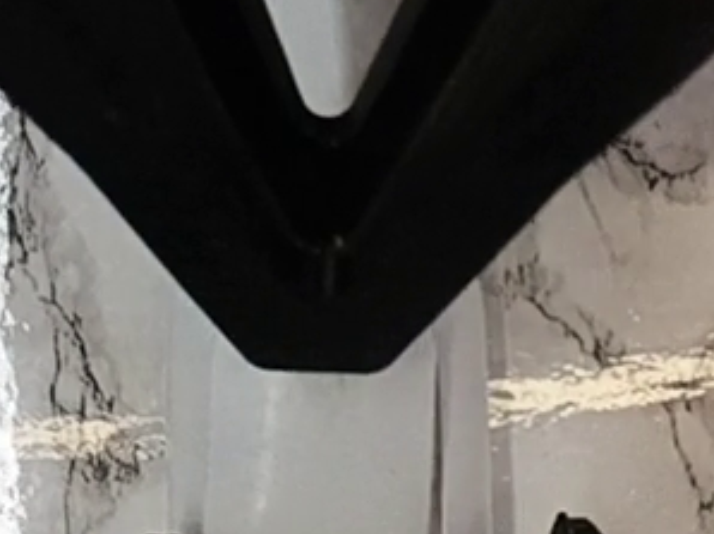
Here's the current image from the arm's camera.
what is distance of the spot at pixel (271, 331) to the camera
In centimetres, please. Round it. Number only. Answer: 8
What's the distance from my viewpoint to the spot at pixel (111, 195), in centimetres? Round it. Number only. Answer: 6
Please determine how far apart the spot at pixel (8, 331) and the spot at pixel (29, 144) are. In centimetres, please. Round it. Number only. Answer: 3
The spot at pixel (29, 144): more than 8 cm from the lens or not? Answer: yes
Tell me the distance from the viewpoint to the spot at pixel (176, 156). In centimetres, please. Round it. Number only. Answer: 6
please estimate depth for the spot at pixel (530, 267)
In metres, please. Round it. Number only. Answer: 0.13
